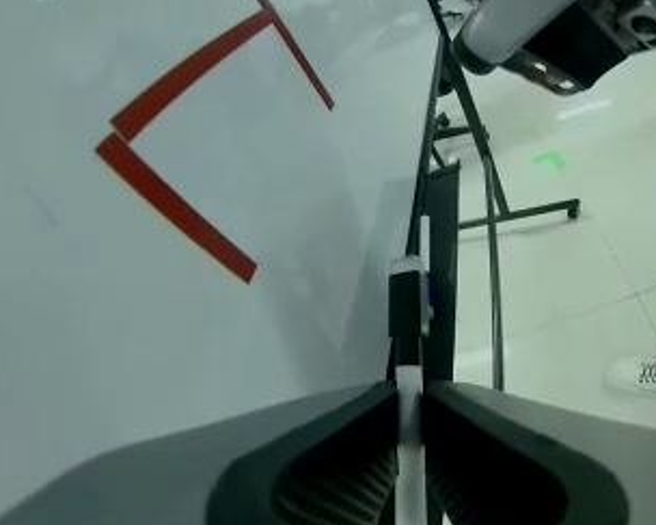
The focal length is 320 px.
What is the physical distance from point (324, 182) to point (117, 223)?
126 millimetres

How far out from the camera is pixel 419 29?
18.85 inches

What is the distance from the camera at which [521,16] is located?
0.318 ft

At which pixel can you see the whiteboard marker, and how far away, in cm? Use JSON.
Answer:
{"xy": [408, 441], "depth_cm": 10.6}

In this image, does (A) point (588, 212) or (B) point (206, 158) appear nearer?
(B) point (206, 158)

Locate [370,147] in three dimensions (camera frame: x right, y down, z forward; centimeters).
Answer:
(3.3, -9.6, 26.1)

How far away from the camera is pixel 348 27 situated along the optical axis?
25.8 cm

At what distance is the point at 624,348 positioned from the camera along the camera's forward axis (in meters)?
0.68

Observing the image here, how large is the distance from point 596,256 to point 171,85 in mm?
1254

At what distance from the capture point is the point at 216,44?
0.14 meters

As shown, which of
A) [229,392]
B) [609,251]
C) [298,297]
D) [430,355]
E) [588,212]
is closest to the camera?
[229,392]

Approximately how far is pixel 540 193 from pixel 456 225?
1.24 meters

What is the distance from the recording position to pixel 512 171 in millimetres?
1372

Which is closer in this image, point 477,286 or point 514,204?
point 477,286

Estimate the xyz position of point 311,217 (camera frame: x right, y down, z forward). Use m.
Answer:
(-0.010, -0.026, 0.190)

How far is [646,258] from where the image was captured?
0.76 metres

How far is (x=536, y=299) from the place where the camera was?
0.94 m

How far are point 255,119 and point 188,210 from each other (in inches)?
2.53
